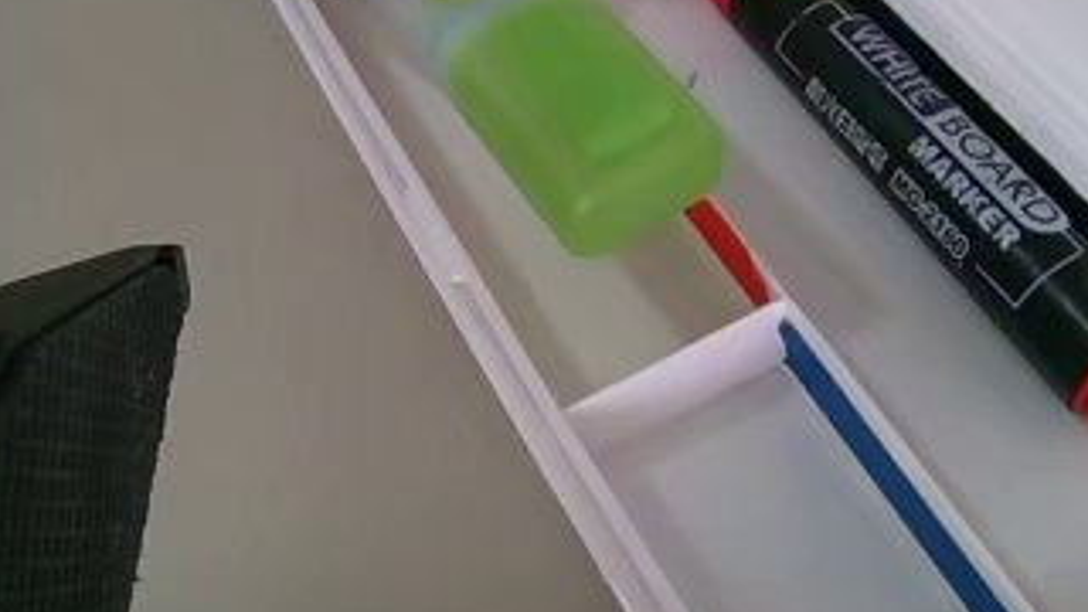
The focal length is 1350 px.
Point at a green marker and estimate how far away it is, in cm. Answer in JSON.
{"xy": [600, 134], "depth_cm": 20.4}
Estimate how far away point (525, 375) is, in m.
0.196
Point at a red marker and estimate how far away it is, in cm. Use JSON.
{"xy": [953, 168], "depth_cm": 20.5}
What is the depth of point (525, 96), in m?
0.210
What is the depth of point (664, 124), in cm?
20.6
